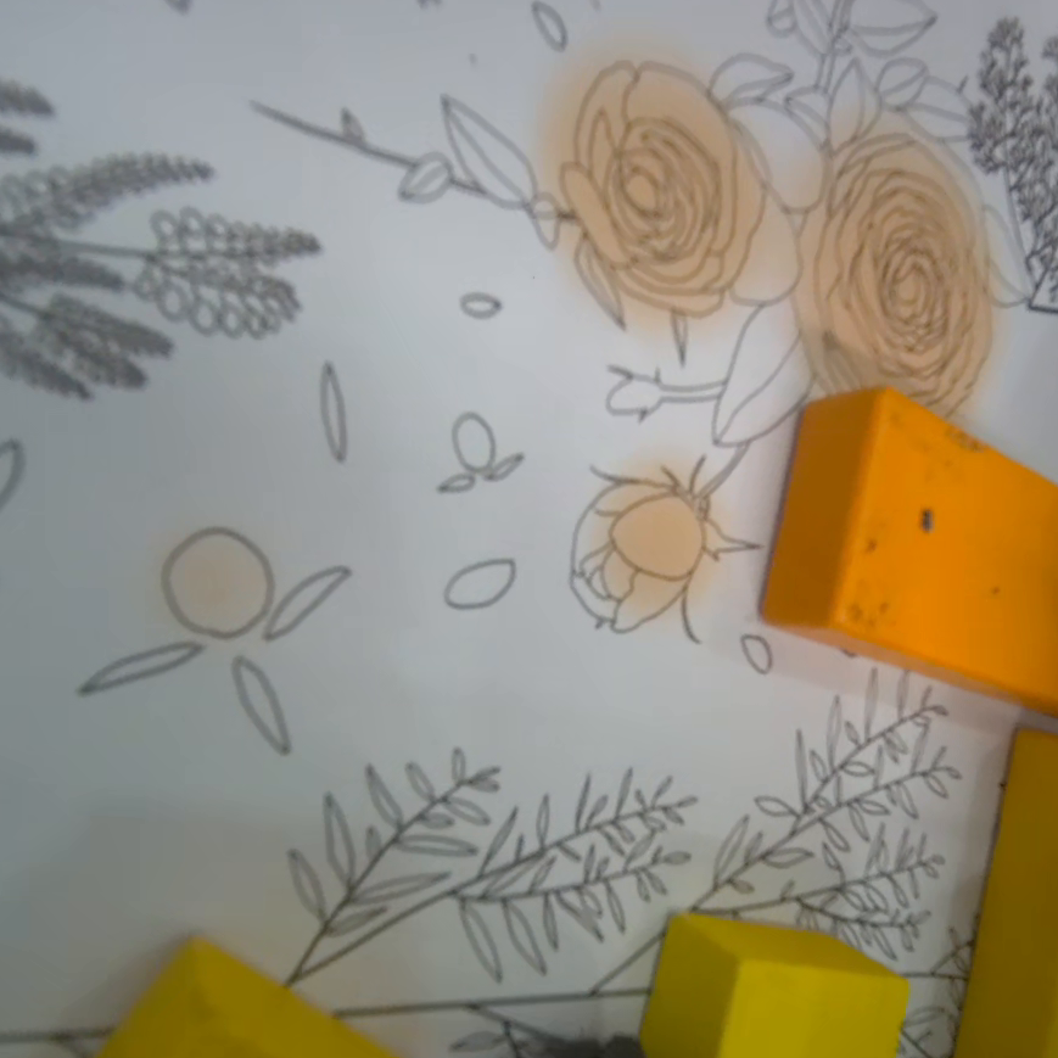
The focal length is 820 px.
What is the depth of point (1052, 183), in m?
0.133
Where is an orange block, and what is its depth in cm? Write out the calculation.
Location: (944, 565)
Endpoints: (962, 683), (1030, 470)
Size in the image = sqrt((1030 - 962)^2 + (683 - 470)^2) = 224 px
Physical size: about 2.9 cm
Depth = focal length * physical size / size in the image = 820 * 2.9 / 224 = 10.6 cm
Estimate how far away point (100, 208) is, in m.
0.069
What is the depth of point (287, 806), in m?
0.080
